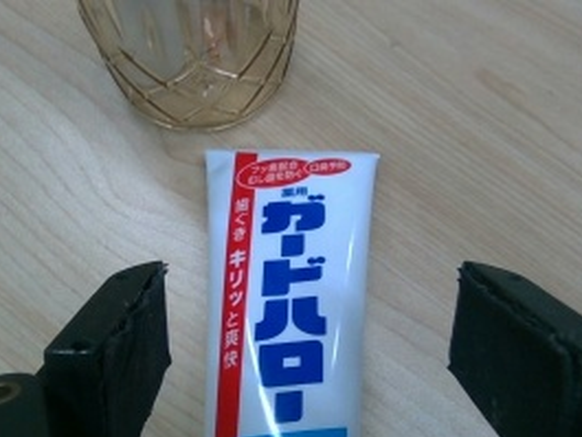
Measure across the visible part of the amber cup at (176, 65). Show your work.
True size ≈ 6.2 cm
Endpoints: (108, 65), (286, 65)
Size in the image = 286 - 108 = 178 px
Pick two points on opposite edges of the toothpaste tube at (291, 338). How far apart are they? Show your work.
True size ≈ 4.3 cm
Endpoints: (210, 337), (362, 340)
Size in the image = √((362 - 210)² + (340 - 337)²) = 152 px
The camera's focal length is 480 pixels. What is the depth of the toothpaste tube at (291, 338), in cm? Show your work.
Depth = focal length × true size / size in the image = 480 × 4.3 / 152 = 13.6 cm
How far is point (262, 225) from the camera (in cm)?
14.7
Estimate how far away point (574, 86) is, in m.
0.189
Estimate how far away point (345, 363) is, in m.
0.128
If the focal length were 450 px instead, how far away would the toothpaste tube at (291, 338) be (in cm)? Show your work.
Depth = focal length × true size / size in the image = 450 × 4.3 / 152 = 12.7 cm
